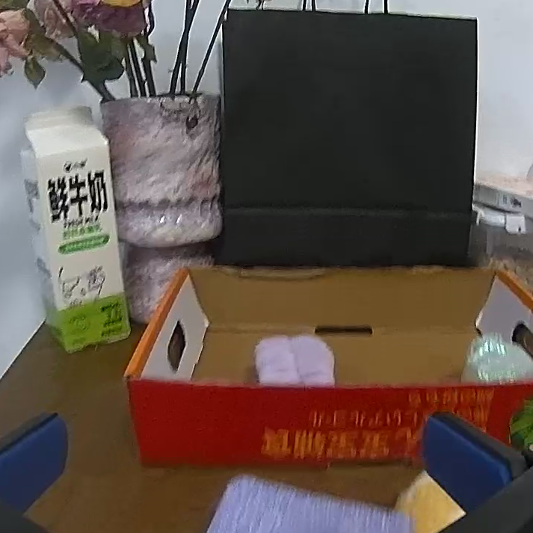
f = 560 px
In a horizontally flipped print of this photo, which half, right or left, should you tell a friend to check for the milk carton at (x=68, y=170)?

right

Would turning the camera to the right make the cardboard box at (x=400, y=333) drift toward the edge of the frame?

no

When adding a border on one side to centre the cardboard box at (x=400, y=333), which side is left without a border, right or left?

left

